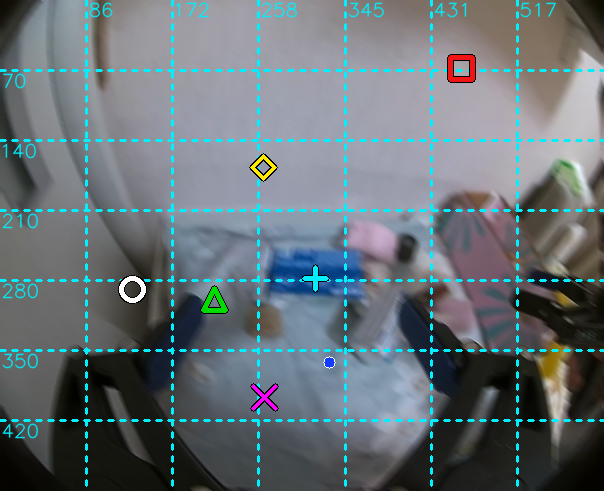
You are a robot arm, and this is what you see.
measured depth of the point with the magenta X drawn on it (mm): 209
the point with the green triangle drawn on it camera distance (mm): 263
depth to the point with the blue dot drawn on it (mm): 246
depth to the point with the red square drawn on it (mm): 165
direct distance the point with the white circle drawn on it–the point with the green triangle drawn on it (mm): 119
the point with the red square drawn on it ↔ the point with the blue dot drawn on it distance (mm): 386
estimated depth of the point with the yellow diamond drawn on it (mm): 248
